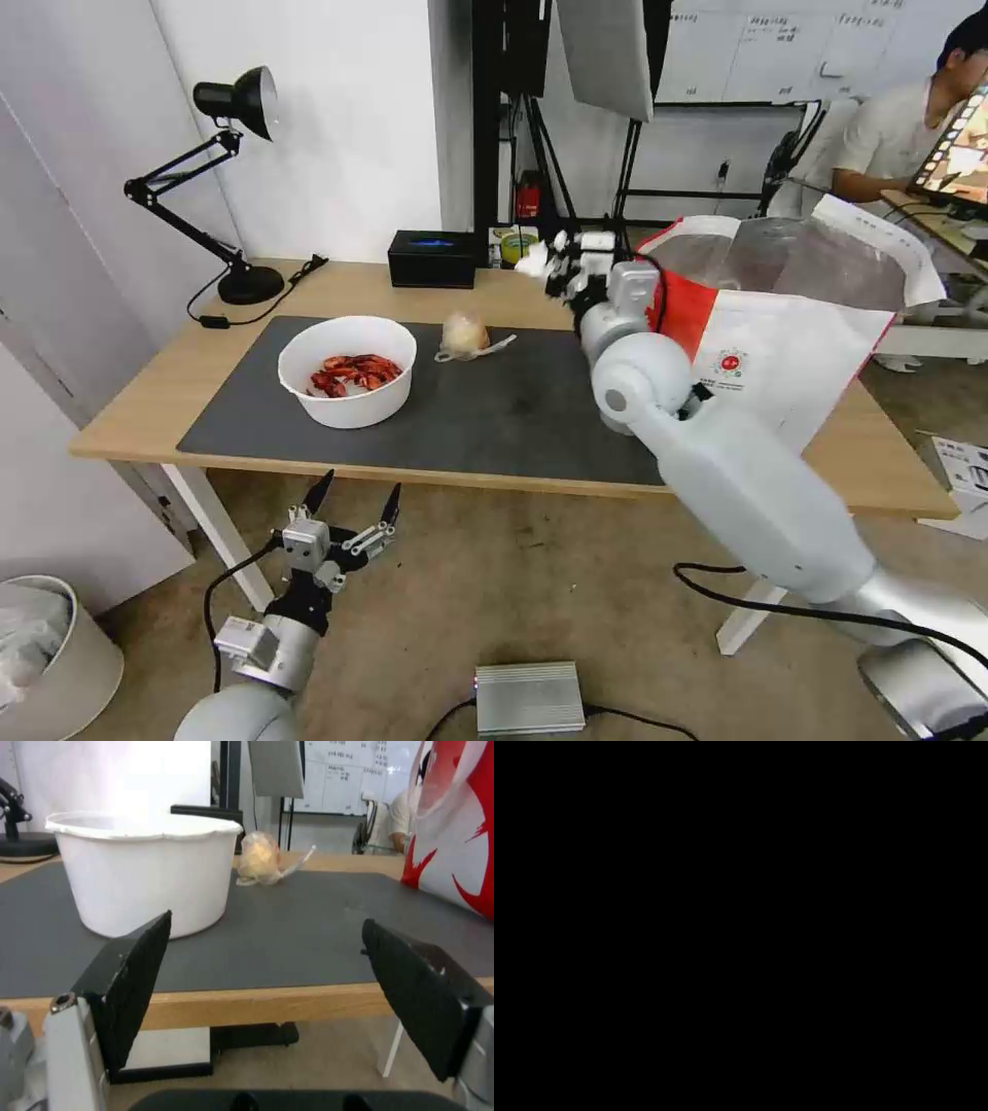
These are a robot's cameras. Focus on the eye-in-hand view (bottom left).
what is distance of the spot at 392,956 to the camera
about 0.105 meters
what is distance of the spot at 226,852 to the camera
about 0.303 meters
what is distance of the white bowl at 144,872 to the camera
about 0.248 meters
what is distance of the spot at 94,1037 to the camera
about 0.078 meters
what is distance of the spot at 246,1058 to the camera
about 1.202 meters
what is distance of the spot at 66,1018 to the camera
about 0.071 meters
